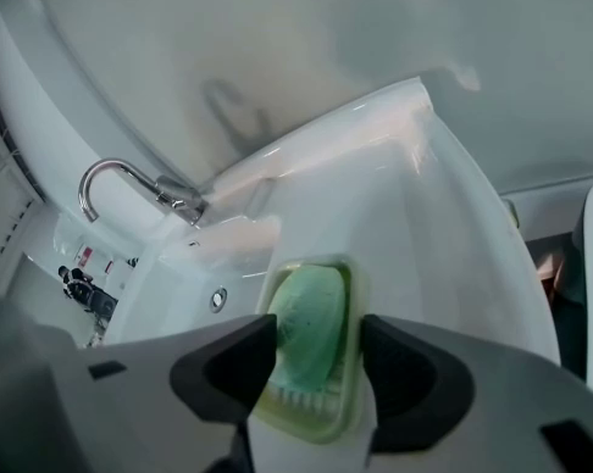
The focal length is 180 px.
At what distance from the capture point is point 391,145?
0.198 metres

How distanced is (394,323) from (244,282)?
0.382 metres

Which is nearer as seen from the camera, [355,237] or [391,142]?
[355,237]

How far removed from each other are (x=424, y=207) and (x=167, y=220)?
0.703 metres

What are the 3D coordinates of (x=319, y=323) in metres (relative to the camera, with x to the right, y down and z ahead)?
(0.012, 0.049, 0.098)

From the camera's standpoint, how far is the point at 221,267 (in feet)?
1.502

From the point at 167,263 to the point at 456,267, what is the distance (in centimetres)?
74.3

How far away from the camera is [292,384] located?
0.300ft

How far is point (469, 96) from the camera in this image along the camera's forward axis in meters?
0.203

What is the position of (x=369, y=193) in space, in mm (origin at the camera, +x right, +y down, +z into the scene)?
(76, -45, 180)

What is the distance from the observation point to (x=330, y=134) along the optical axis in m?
0.241

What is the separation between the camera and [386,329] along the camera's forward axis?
2.93 inches

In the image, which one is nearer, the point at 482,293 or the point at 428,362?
the point at 428,362

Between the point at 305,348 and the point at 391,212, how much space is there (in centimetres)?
12.8

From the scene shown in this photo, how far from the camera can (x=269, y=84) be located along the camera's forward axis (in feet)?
1.001

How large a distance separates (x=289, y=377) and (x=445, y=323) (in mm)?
96

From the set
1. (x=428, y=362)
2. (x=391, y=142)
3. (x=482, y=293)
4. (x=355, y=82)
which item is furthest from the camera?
(x=355, y=82)

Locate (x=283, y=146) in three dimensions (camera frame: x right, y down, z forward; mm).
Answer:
(-23, -147, 283)

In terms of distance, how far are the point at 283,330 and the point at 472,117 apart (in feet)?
1.563

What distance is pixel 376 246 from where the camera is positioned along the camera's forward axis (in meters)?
0.142

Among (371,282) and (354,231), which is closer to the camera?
(371,282)

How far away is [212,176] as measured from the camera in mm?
565

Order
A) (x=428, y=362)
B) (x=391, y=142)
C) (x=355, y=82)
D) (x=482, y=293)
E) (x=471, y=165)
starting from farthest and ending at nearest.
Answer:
(x=355, y=82), (x=391, y=142), (x=471, y=165), (x=482, y=293), (x=428, y=362)
